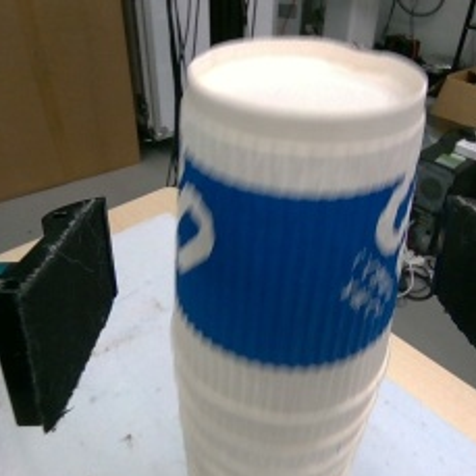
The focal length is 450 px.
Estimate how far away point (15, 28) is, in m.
1.633
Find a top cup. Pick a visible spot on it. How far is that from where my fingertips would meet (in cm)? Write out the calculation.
Where the fingertips would meet: at (274, 274), depth ≈ 11.2 cm
Top cup: at (298, 258), depth ≈ 10.3 cm
Forward = object depth - fingertip depth = 10.3 - 11.2 = -0.9 cm
Right of the fingertips ≈ 0.5 cm
Down from the fingertips ≈ -0.4 cm
Straight-line distance = √(forward² + right² + down²) = √((-0.9)² + 0.5² + (-0.4)²) = 1.1 cm
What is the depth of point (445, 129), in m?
2.414
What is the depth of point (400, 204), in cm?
10.7
